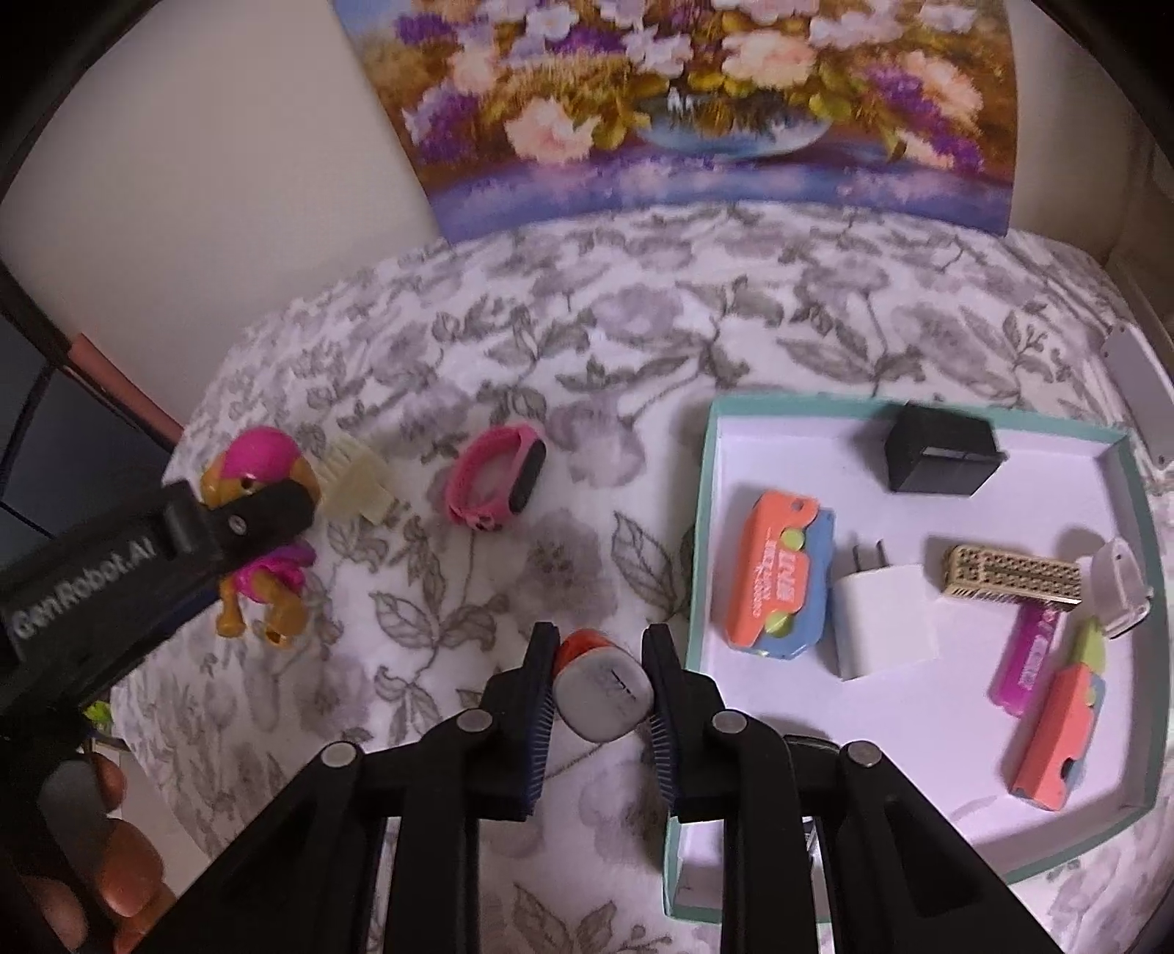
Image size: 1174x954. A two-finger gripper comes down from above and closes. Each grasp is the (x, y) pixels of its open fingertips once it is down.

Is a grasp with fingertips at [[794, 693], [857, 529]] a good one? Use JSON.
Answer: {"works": true}

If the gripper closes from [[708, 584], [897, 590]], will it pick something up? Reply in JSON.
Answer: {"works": false, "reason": "finger_hits_object"}

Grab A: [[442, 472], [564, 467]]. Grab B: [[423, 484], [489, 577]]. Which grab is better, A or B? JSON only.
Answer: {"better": "A", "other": "slips"}

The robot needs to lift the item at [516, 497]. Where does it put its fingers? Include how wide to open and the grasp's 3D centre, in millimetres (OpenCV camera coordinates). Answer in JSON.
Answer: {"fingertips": [[440, 533], [550, 424]], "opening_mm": 90, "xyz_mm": [-57, -22, 254]}

